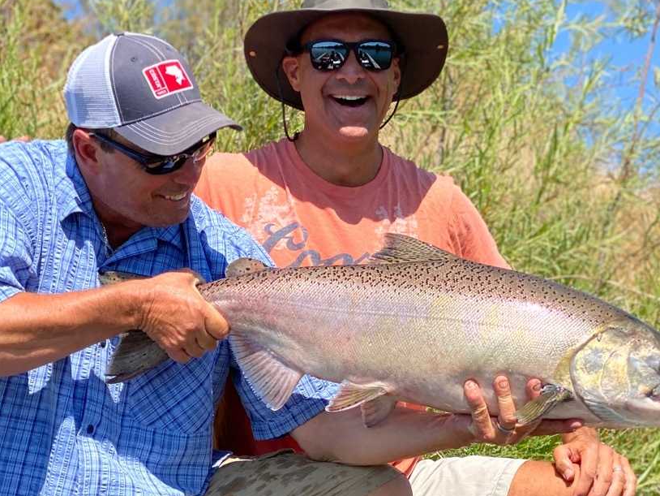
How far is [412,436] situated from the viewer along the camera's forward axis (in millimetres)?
3085

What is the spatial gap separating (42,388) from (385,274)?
0.90 m

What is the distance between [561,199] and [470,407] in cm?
360

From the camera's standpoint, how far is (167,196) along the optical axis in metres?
2.98

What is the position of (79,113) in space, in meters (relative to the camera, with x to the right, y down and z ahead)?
(-0.63, -0.34, 2.98)

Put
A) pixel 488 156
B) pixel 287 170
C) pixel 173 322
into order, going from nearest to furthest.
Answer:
pixel 173 322 → pixel 287 170 → pixel 488 156

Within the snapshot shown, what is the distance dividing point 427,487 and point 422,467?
0.14 meters

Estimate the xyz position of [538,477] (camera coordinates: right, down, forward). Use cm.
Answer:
(64, 70, 352)

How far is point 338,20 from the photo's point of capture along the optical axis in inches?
165

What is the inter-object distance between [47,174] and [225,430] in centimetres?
104

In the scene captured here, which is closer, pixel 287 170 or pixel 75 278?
pixel 75 278

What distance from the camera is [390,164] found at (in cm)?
413

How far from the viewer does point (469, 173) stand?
597cm

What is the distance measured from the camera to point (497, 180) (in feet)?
19.8

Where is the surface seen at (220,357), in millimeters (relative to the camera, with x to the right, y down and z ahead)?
(-303, 303, 3214)

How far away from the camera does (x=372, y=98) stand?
13.2ft

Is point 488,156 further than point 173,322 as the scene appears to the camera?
Yes

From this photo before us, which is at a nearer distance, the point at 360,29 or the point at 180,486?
the point at 180,486

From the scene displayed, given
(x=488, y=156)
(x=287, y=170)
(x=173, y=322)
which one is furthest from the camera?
(x=488, y=156)

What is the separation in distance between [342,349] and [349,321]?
7 centimetres

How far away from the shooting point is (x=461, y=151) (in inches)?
248

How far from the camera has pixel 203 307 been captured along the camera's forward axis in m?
2.85

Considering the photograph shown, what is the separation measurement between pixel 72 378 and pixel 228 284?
1.51 ft
